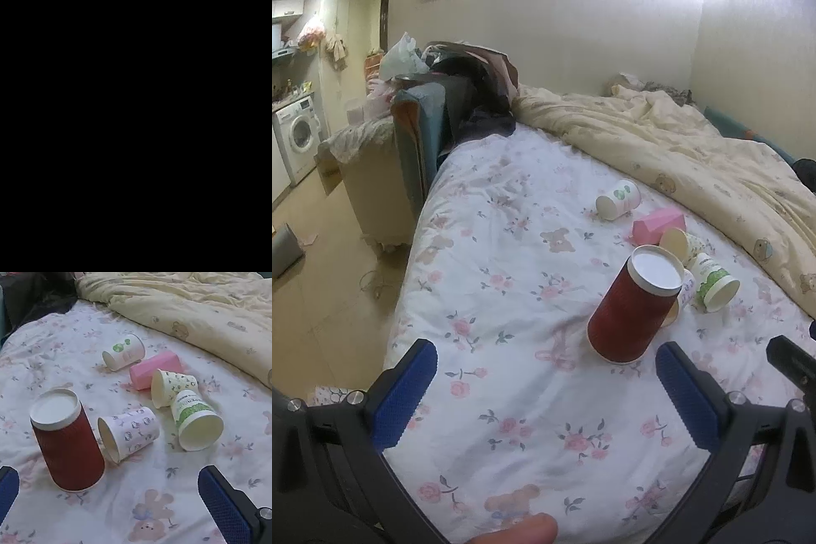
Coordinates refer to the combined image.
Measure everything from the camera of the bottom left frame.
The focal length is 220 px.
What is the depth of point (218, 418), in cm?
28.2
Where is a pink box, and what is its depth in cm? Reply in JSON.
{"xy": [151, 368], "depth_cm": 40.7}
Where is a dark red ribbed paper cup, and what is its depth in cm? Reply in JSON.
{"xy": [69, 445], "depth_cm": 23.5}
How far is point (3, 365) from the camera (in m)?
0.53
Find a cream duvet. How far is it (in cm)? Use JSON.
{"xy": [259, 319], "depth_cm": 48.3}
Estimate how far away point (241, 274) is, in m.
0.85
